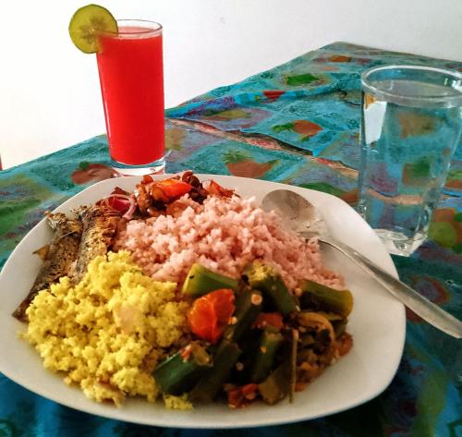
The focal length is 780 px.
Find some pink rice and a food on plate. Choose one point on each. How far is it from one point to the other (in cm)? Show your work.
Pink rice: pixel (223, 242), depth: about 51.9 cm
Food on plate: pixel (189, 299), depth: about 47.9 cm
Offset in the image plane: about 3.9 cm
Depth offset = 51.9 - 47.9 = 4.0 cm
Straight-line distance = sqrt(offset in the image plane^2 + depth offset^2) = sqrt(3.9^2 + 4.0^2) = 5.6 cm
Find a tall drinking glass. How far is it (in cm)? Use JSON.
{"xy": [134, 95], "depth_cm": 70.8}
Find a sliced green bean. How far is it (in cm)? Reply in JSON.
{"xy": [216, 372], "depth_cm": 44.7}
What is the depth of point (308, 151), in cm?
81.2
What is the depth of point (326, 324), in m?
0.473
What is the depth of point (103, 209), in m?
0.583
